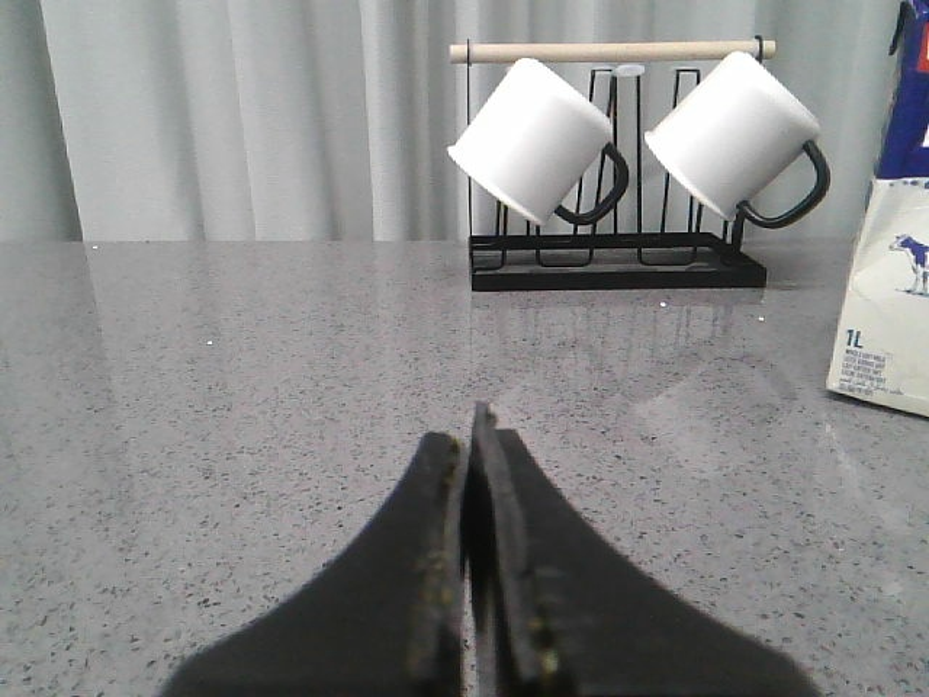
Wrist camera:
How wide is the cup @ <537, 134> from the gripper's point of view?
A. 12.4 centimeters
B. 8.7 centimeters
B. 8.7 centimeters
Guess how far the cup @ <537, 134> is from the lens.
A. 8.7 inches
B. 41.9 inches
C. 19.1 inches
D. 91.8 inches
C. 19.1 inches
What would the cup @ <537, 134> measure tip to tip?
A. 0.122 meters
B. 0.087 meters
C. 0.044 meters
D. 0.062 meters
A. 0.122 meters
